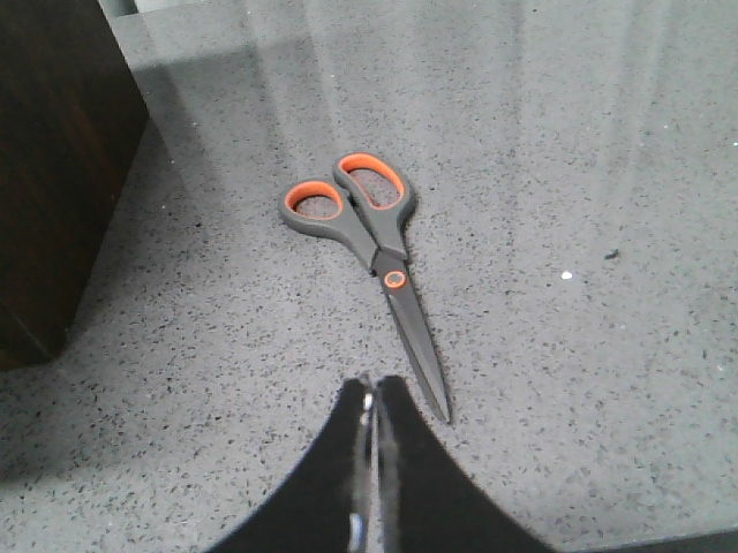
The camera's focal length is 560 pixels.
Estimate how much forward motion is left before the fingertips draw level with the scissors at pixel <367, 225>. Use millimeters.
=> Around 217 millimeters.
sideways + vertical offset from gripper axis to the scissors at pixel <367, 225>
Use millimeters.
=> 1 millimeter to the left, 23 millimeters down.
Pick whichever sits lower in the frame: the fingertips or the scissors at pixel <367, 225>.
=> The fingertips are lower in the frame.
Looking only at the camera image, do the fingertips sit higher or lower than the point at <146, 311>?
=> In the camera image, the fingertips appear lower than the point at <146, 311>.
